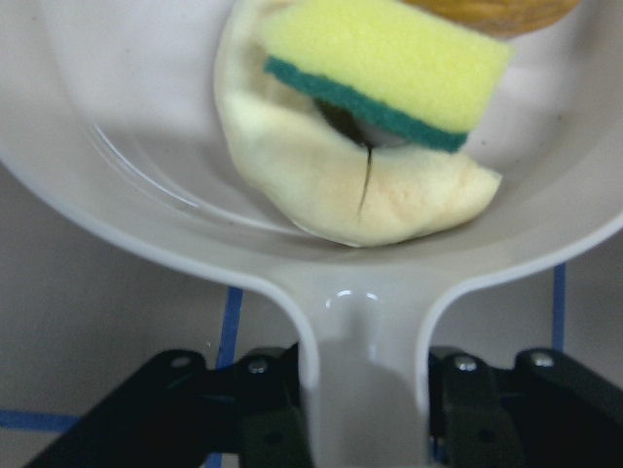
In this photo, of the spot at (64, 317) and the sponge near (389, 67), the more distant one is the spot at (64, 317).
The Euclidean distance from the slice near (360, 185) to the sponge near (389, 67) measures 4 centimetres.
From the lens, the slice near (360, 185) is about 15 centimetres away.
The distance from the camera to the spot at (480, 331) exceeds that to the spot at (158, 138) by 15 centimetres.
In camera coordinates, the spot at (413, 399) has a depth of 10 centimetres.
The camera is separated from the spot at (26, 38) by 15 centimetres.
A string stretched from the spot at (84, 306) to the spot at (158, 138) would measure 14 centimetres.
